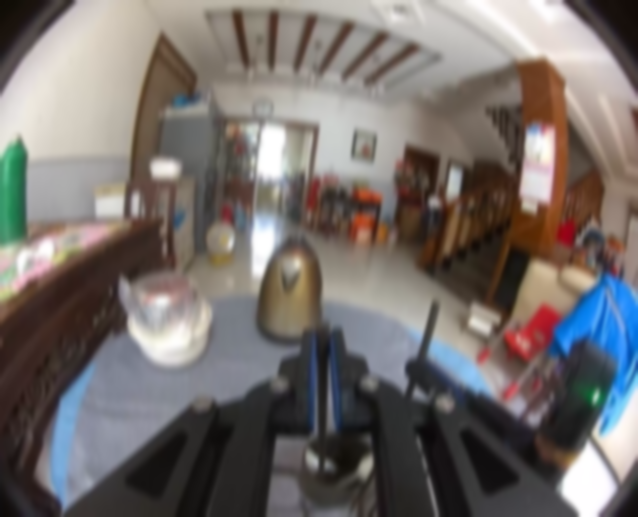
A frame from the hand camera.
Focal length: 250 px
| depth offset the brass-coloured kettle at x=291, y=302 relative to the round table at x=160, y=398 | 0.6 ft |
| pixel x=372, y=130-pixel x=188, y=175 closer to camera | pixel x=188, y=175 |
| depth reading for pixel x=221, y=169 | 10.2 ft |
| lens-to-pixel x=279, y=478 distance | 0.7 ft |
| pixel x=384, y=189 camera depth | 14.1 ft |
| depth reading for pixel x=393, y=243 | 13.6 ft |
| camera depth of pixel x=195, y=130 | 6.7 ft |
